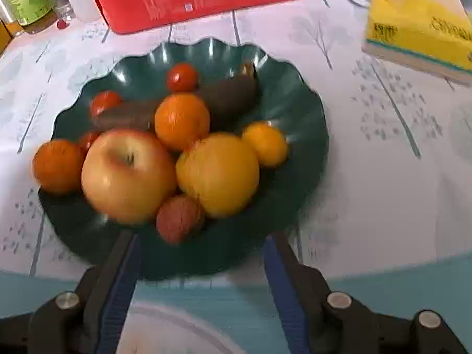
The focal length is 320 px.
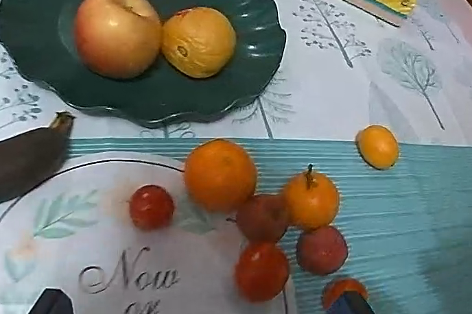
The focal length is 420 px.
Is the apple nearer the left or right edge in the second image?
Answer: Left.
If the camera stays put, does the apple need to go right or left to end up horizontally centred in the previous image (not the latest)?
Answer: Right.
